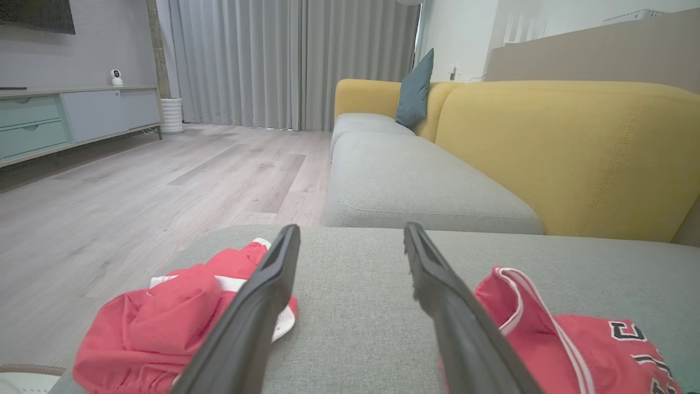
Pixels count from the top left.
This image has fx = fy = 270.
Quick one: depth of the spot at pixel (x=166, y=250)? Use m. 1.00m
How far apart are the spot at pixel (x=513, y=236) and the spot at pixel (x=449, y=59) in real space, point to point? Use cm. 232cm
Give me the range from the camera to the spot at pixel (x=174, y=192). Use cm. 148cm
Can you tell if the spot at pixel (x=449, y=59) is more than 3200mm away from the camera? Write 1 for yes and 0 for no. 0
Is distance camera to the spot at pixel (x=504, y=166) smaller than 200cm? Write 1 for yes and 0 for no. 1
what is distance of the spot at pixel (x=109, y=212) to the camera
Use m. 1.23m
